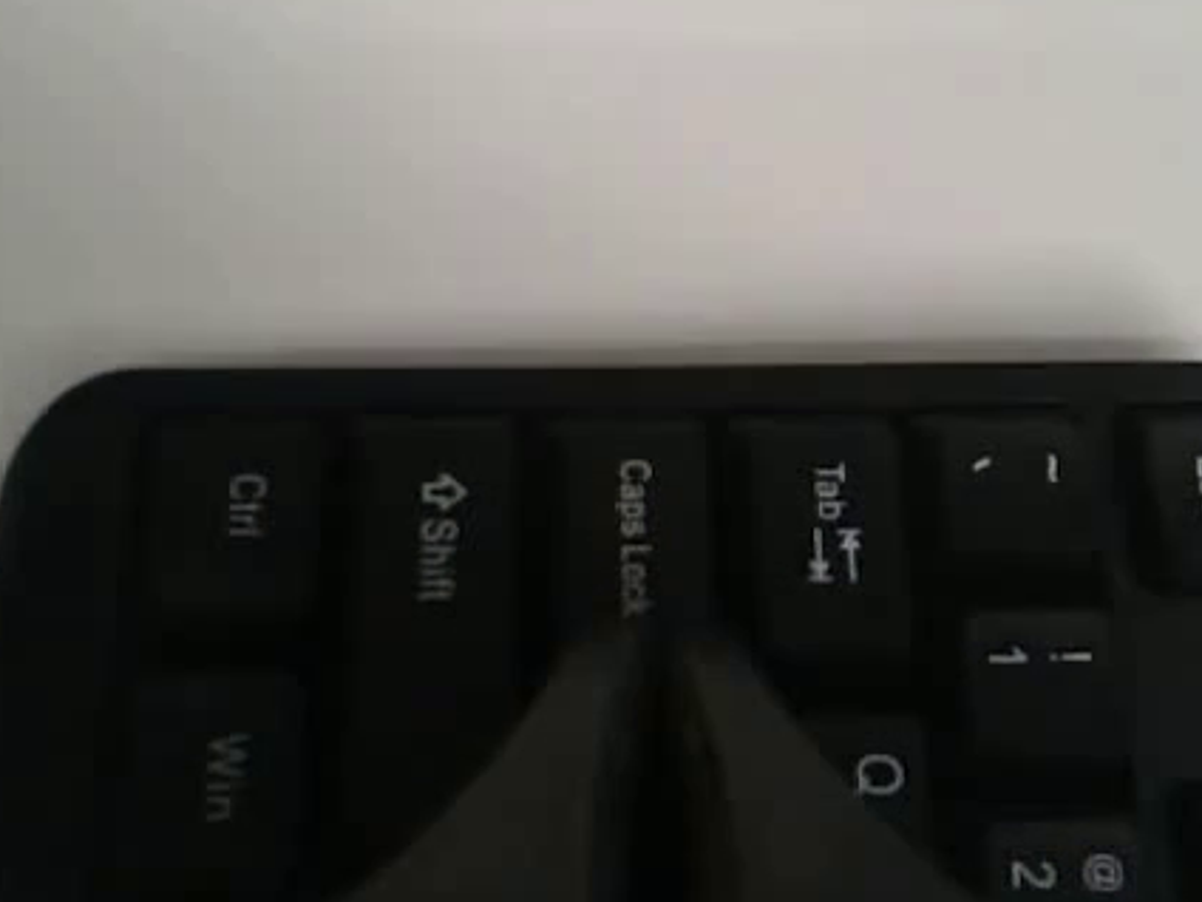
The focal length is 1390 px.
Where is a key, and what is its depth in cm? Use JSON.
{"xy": [236, 486], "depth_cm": 13.5}
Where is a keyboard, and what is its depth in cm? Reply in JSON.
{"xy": [1070, 616], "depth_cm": 13.3}
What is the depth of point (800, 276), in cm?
16.6
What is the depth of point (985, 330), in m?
0.165
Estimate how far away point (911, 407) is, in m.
0.143
